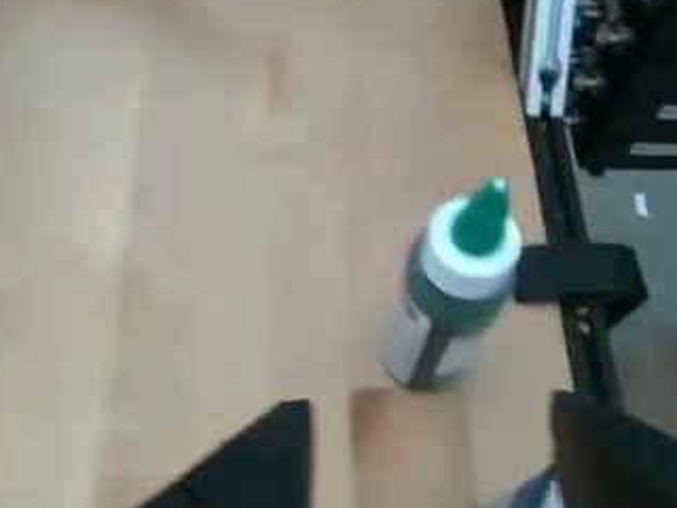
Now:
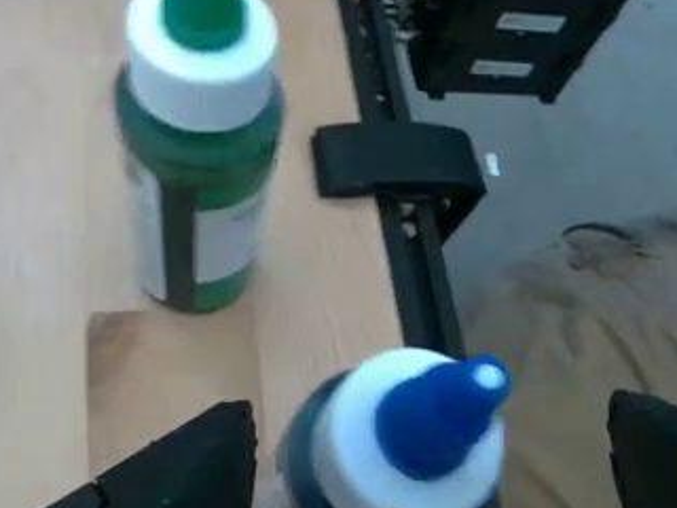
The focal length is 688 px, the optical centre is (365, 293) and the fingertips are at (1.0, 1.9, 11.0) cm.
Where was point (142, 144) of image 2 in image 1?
[424, 300]
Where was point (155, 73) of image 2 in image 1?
[442, 266]
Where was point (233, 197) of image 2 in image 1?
[474, 332]
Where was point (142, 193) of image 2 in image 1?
[416, 326]
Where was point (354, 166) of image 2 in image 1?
[542, 279]
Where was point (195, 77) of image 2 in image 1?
[469, 273]
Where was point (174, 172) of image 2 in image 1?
[442, 318]
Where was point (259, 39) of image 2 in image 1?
[510, 247]
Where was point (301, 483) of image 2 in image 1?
out of view
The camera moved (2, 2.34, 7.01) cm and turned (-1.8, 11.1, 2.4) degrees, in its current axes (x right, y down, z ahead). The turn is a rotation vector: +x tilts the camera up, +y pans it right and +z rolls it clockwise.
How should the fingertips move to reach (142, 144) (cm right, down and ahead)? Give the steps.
Match in image 1: (424, 300)
Lens distortion: small
Without the rotation = (424, 300) rotated by (1.8, -11.1, -2.4) degrees = (290, 279)
Disparity in x = 290 − 142 = 148 px
Pixels from centre = 290 − 365 = -75 px
Depth = (focal length × move right − pixels from centre × move ahead) / disparity = (688 × 2 − (-75) × 7.01) / 148 = (1376 − (-525.75)) / 148 = 1901.75 / 148 = 12.8 cm
Right of the camera = (x − centre x) × depth / focal length = (142 − 365) × 12.8 / 688 = -4.1 cm
Down from the camera = (y − centre y) × depth / focal length = (144 − 293) × 12.8 / 688 = -2.8 cm
From the fingertips = (right, down, depth) − fingertips = (-4.1, -2.8, 12.8) − (1.0, 1.9, 11.0) = (-5.1, -4.7, 1.8) cm
Between the fingers? no
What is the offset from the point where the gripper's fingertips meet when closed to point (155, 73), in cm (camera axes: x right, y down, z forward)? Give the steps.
Match in image 1: (442, 266)
Lens distortion: small
Without the rotation = (442, 266) rotated by (1.8, -11.1, -2.4) degrees = (307, 244)
Disparity in y = 244 − 73 = 171 px
Pixels from centre = 244 − 293 = -49 px
Depth = (focal length × move down − pixels from centre × move ahead) / disparity = (688 × 2.34 − (-49) × 7.01) / 171 = (1609.92 − (-343.49)) / 171 = 1953.41 / 171 = 11.4 cm
Right of the camera = (x − centre x) × depth / focal length = (155 − 365) × 11.4 / 688 = -3.5 cm
Down from the camera = (y − centre y) × depth / focal length = (73 − 293) × 11.4 / 688 = -3.6 cm
From the fingertips = (right, down, depth) − fingertips = (-3.5, -3.6, 11.4) − (1.0, 1.9, 11.0) = (-4.5, -5.5, 0.4) cm
Between the fingers? no
